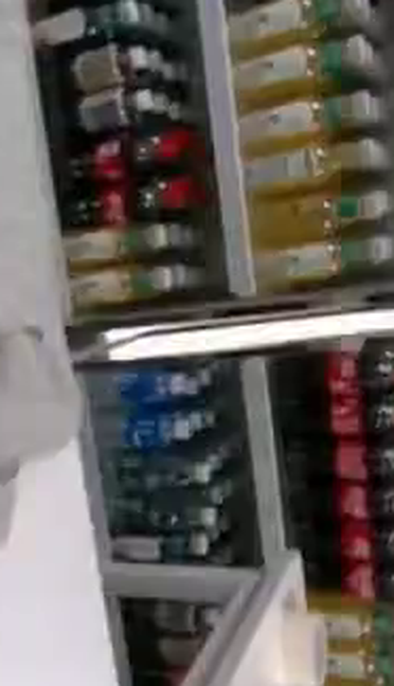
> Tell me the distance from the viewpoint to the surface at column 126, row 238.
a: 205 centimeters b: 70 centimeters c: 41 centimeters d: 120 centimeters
d
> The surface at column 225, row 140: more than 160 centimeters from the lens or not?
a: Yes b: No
b
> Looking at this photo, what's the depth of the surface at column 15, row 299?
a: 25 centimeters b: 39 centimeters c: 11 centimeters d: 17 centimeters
b
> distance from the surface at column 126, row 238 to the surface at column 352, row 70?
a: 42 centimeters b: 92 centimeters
a
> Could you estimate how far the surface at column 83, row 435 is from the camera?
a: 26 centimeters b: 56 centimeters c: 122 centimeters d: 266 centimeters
c
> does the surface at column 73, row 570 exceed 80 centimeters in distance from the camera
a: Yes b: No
b
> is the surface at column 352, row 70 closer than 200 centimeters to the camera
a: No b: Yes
b
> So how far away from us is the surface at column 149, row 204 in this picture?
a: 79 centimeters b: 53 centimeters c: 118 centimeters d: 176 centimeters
c
